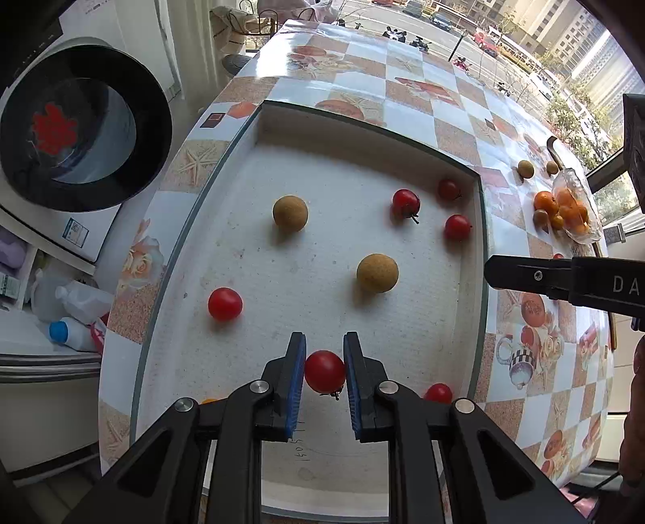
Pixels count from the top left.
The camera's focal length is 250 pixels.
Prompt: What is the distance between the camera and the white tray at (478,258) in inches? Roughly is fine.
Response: I'd say 7 inches.

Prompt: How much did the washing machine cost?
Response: I can't tell the washing machine's price from a photo.

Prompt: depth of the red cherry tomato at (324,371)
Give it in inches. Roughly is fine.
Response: Close to 4 inches.

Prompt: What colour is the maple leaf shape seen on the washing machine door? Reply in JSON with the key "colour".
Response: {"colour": "red"}

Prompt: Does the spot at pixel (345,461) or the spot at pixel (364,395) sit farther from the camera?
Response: The spot at pixel (345,461) sits farther back.

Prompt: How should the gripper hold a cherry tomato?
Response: Gently, without squeezing hard

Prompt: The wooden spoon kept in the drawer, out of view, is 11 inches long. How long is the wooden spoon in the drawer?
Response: 11 inches

